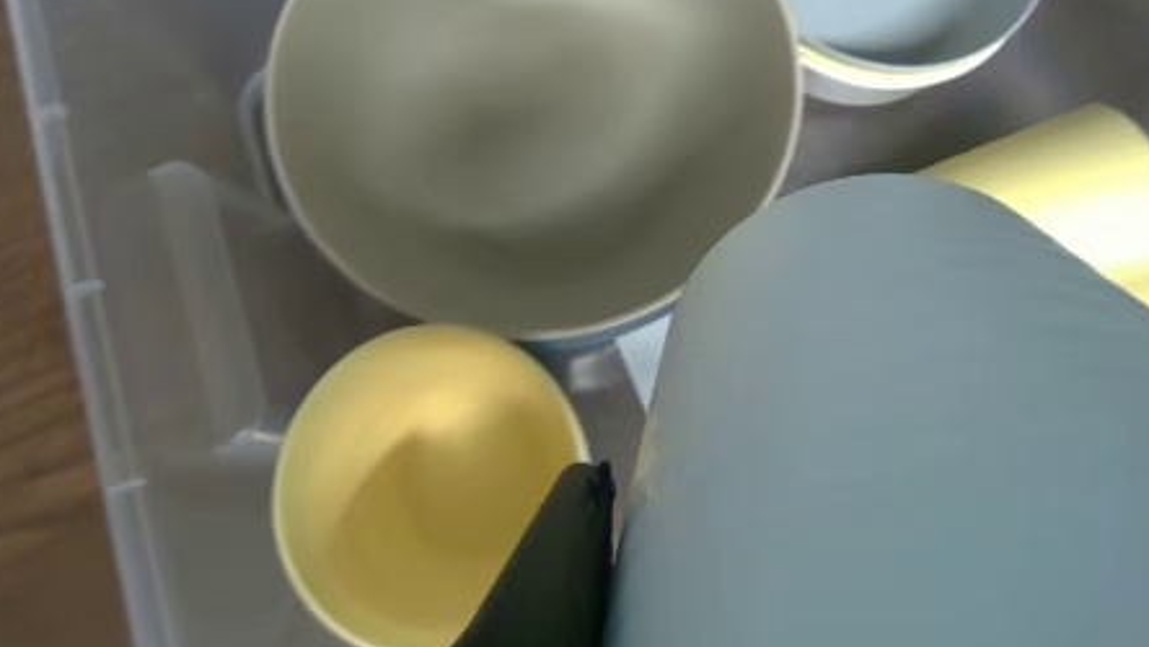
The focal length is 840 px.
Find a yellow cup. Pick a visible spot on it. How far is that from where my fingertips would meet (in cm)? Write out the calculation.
Where the fingertips would meet: pixel (602, 506), depth ≈ 9.5 cm
Yellow cup: pixel (433, 436), depth ≈ 22.4 cm
Forward = object depth − fingertip depth = 22.4 − 9.5 = 12.9 cm
Right of the fingertips ≈ -4.6 cm
Down from the fingertips ≈ 2.7 cm
Straight-line distance = √(forward² + right² + down²) = √(12.9² + (-4.6)² + 2.7²) = 14.0 cm
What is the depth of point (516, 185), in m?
0.337
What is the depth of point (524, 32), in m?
0.335
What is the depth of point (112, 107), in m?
0.251
